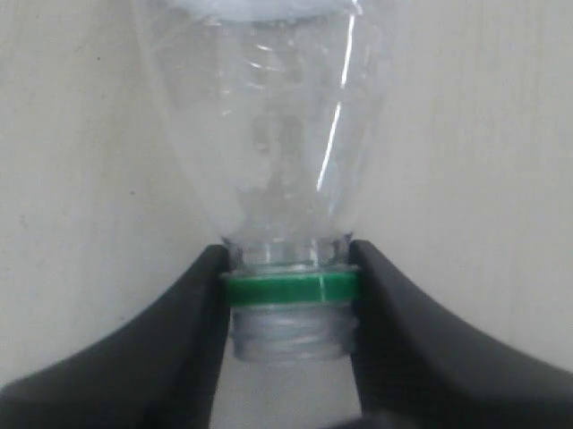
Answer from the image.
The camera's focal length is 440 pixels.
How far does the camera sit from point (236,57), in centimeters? 14.7cm
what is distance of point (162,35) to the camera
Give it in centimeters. 15.2cm
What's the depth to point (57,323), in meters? 0.134m
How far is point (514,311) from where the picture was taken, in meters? 0.130m
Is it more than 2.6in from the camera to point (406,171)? Yes
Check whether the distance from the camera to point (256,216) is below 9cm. No
